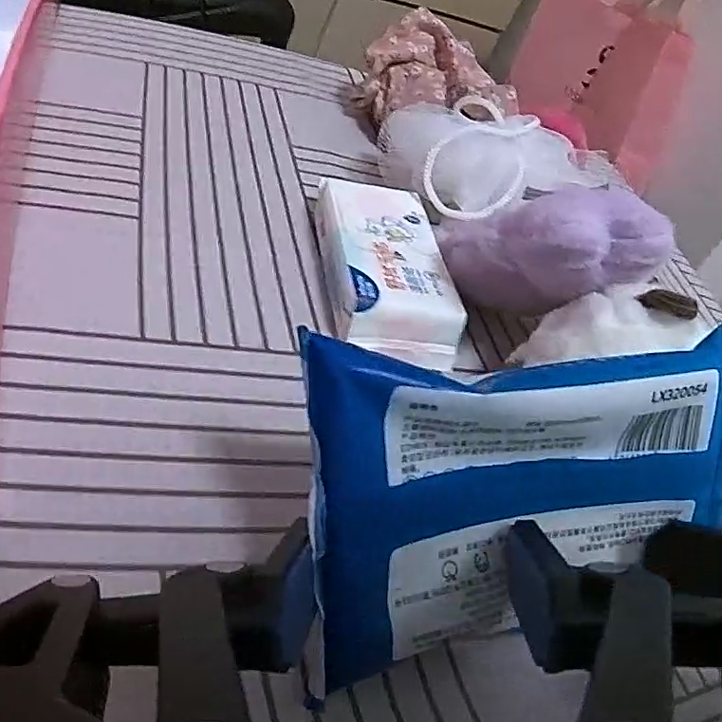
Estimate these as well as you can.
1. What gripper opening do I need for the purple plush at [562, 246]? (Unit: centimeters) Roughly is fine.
Approximately 3 centimeters
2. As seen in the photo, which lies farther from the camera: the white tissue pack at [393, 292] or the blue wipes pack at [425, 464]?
The white tissue pack
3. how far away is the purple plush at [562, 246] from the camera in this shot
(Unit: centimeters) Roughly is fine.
Approximately 21 centimeters
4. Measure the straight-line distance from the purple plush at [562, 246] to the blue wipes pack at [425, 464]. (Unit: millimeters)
Approximately 95 millimeters
